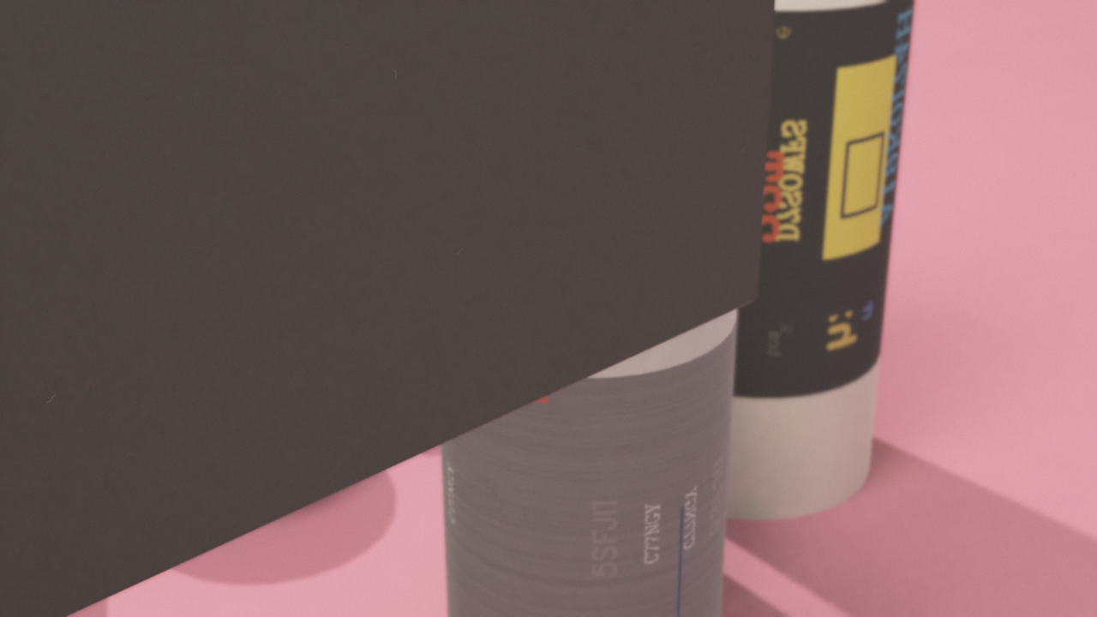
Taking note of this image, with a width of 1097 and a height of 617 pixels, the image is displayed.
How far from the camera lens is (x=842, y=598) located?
1.342ft

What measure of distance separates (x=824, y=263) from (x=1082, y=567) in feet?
0.366

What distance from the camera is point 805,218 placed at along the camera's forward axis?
404mm

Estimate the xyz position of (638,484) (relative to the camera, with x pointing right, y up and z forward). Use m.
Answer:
(0.017, -0.033, 0.289)

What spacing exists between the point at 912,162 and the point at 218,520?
0.583 metres

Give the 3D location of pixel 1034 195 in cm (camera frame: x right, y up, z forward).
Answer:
(21.7, 5.0, 68.0)

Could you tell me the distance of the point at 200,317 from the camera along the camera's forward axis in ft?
0.571

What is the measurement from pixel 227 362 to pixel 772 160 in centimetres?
24.2

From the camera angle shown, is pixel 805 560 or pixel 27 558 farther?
pixel 805 560

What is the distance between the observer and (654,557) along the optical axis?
0.298m

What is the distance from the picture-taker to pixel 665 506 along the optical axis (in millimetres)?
294

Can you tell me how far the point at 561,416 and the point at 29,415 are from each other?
0.435 ft

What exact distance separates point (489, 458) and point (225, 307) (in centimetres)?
12.3

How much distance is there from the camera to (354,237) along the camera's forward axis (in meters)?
0.186

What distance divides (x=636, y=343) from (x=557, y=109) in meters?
0.044

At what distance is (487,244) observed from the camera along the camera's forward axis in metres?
0.203

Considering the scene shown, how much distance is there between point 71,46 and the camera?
6.02 inches

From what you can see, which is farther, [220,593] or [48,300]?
[220,593]

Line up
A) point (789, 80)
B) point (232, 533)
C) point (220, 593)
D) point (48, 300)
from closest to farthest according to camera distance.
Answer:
point (48, 300), point (232, 533), point (789, 80), point (220, 593)

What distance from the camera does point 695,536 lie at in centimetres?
30.3

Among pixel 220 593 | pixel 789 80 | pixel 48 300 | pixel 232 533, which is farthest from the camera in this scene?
pixel 220 593

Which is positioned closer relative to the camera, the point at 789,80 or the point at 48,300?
the point at 48,300

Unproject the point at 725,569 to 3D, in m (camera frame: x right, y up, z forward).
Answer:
(0.049, -0.072, 0.421)
